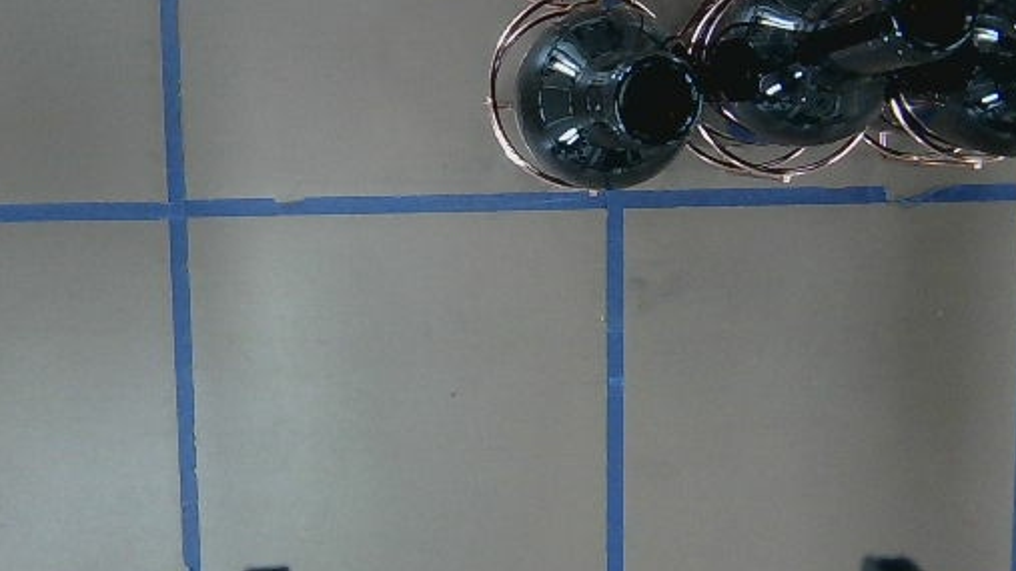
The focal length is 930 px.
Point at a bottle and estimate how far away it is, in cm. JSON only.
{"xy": [610, 101], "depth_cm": 26.7}
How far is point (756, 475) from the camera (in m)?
0.54
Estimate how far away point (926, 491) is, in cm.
53.7
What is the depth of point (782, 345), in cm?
52.8
